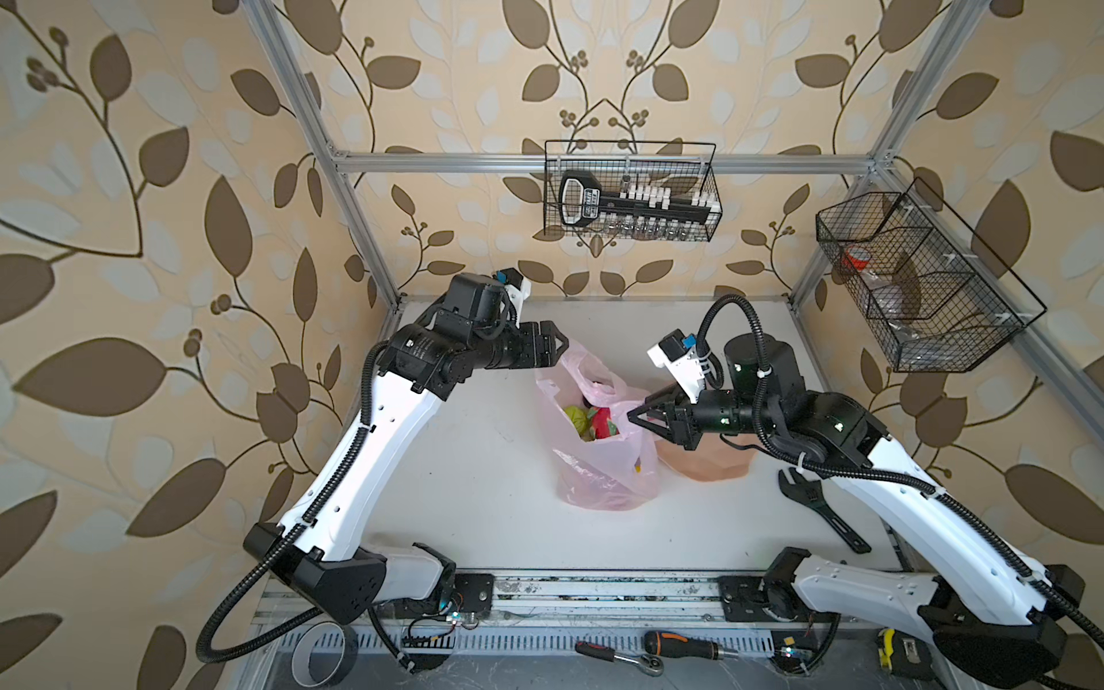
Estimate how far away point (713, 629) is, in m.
0.728
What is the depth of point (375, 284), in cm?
119.4
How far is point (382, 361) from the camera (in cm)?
45.5
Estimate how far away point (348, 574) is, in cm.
39.8
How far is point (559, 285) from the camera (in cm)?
123.0
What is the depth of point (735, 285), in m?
1.222
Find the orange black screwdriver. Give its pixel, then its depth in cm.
(658, 641), 68.7 cm
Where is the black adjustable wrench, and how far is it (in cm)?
(798, 491), 86.8 cm
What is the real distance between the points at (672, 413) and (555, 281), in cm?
74.1
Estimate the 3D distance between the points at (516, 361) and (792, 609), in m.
0.574
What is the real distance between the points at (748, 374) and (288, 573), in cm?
53.2
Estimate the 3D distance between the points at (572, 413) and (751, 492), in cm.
40.3
